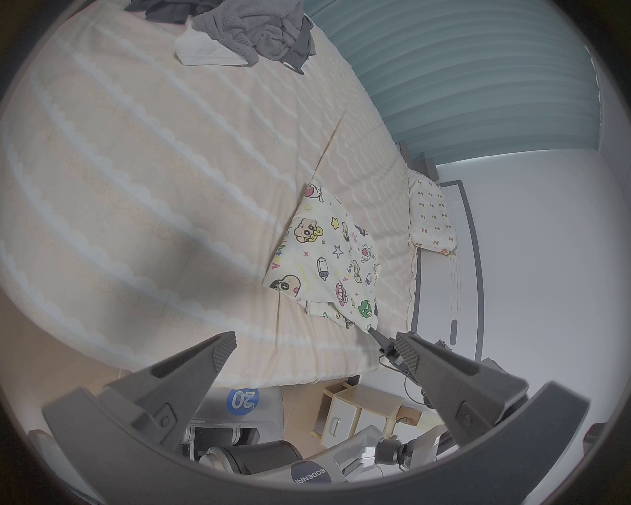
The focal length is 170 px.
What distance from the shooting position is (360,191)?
0.487 m

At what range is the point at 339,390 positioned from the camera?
1040 millimetres

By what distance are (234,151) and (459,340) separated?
129.8cm

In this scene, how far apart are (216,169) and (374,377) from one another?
4.690 feet

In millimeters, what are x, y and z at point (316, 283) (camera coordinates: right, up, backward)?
(2, -46, -251)

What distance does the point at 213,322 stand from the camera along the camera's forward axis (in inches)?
6.97

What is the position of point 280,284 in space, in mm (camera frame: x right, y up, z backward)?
(-46, -42, -222)

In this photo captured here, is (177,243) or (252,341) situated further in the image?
(252,341)

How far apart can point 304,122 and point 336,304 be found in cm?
39.1

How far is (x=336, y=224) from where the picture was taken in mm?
302

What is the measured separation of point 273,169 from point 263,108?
5.14 inches

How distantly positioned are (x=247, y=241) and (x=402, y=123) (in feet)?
5.459

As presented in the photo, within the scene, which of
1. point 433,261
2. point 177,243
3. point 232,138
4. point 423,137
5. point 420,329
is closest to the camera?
point 177,243

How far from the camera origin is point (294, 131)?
0.979ft

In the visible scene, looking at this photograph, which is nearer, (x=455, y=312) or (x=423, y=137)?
(x=455, y=312)

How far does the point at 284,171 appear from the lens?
0.902 ft

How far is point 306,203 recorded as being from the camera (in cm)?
27.0

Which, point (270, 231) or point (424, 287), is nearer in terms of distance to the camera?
point (270, 231)

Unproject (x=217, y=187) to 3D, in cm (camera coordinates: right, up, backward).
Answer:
(-12.6, 8.4, -19.3)

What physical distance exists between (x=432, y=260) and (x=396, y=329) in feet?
2.231

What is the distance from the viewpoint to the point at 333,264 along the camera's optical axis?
0.980 ft

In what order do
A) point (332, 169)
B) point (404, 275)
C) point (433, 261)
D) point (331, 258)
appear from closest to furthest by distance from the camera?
1. point (331, 258)
2. point (332, 169)
3. point (404, 275)
4. point (433, 261)

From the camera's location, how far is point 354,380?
3.593ft
